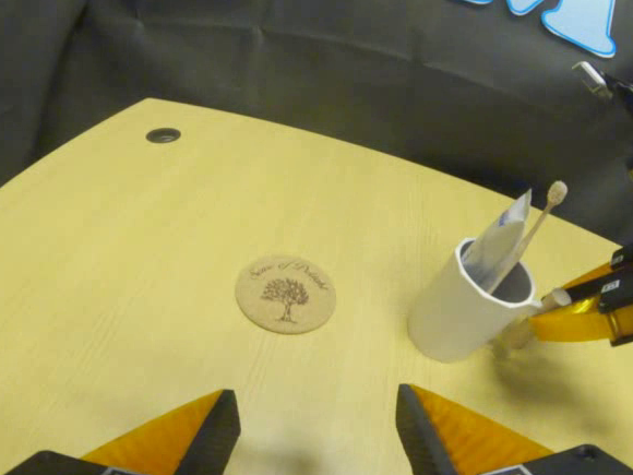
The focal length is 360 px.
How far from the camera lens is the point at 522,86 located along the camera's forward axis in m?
0.574

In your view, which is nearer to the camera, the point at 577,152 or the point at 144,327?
the point at 144,327

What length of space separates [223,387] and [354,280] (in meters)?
0.208

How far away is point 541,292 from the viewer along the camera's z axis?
44.2 cm

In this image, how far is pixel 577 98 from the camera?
1.759ft

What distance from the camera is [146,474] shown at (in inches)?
2.74

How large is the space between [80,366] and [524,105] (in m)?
0.874

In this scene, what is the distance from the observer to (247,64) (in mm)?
713

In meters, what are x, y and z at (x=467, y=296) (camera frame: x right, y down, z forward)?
(0.130, 0.057, 0.273)

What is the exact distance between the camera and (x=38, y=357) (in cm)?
21.3

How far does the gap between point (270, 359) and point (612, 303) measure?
30.2 cm

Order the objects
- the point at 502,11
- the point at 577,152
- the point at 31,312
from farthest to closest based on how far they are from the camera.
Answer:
the point at 577,152, the point at 502,11, the point at 31,312

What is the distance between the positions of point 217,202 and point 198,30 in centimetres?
60.2

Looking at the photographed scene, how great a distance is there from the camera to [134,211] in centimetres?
38.9

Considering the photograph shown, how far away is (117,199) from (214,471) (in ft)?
1.324

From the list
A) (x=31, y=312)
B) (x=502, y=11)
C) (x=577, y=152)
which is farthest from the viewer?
(x=577, y=152)

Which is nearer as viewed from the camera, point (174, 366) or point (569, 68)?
point (174, 366)

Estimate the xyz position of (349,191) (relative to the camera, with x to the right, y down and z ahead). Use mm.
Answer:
(53, -83, 547)

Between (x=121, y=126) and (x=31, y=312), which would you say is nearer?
(x=31, y=312)

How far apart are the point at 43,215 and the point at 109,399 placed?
0.282 meters

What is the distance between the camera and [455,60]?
23.25 inches

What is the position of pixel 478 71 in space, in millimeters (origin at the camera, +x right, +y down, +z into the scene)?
(338, -395, 588)

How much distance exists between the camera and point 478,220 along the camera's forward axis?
0.568 m
